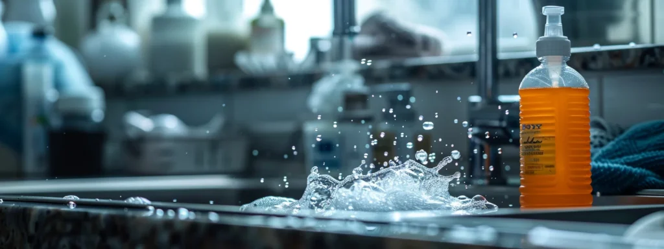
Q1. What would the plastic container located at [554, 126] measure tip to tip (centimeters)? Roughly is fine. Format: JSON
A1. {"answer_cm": 20}

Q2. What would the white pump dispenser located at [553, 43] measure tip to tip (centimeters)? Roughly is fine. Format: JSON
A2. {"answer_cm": 8}

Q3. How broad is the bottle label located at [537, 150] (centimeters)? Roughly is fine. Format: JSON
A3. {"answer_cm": 3}

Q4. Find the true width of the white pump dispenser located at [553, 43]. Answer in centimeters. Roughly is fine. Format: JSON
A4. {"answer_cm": 3}

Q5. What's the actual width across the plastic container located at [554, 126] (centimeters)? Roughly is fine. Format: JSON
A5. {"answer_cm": 7}

